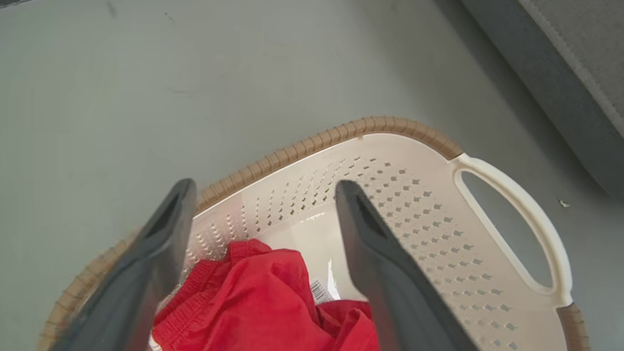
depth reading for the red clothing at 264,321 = 10 inches
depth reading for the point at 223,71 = 17 inches
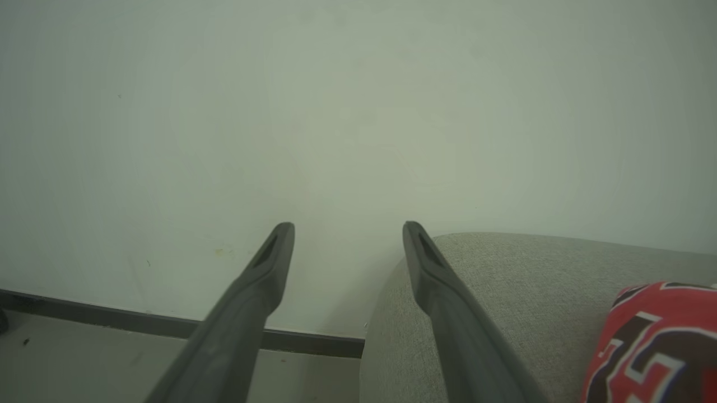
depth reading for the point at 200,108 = 13 inches
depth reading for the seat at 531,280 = 9 inches
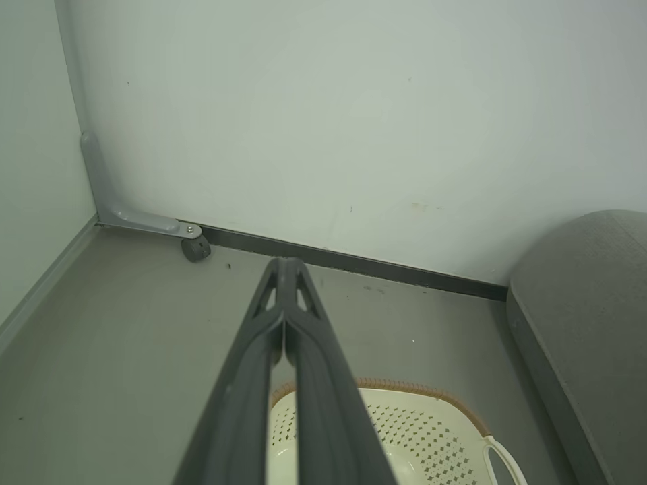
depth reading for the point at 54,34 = 17 inches
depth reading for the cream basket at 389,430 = 18 inches
